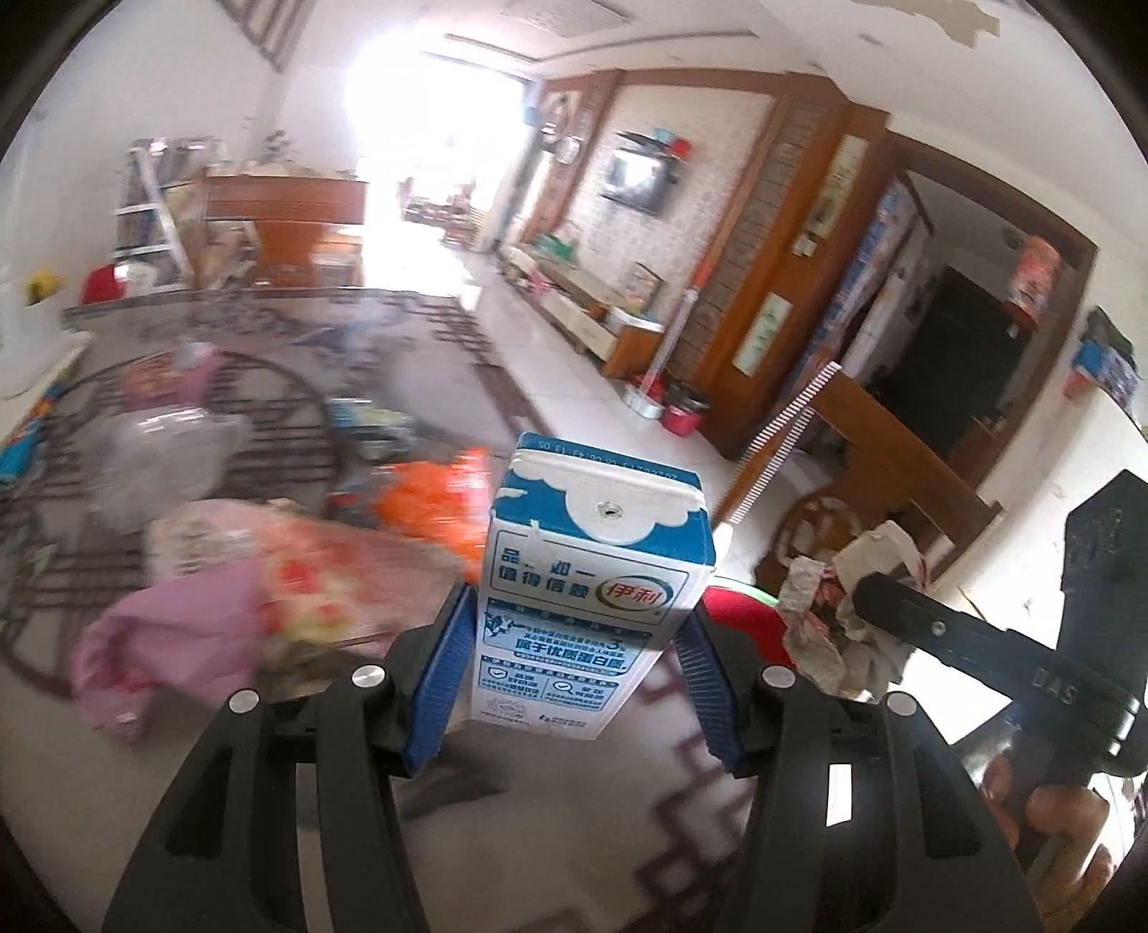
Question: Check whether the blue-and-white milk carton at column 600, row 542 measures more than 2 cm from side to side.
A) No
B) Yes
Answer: B) Yes

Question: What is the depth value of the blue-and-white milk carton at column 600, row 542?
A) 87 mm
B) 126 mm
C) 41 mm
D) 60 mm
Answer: A) 87 mm

